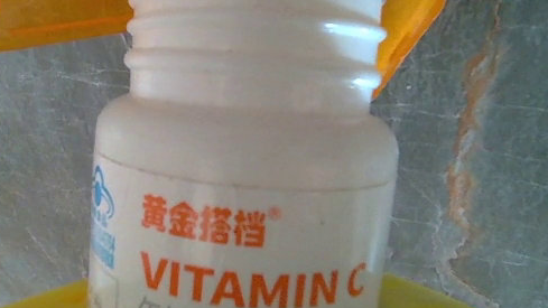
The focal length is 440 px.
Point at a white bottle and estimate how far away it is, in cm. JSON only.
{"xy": [242, 227], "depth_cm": 5.2}
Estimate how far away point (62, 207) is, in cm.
21.4
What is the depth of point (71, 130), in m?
0.170
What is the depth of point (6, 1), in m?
0.064
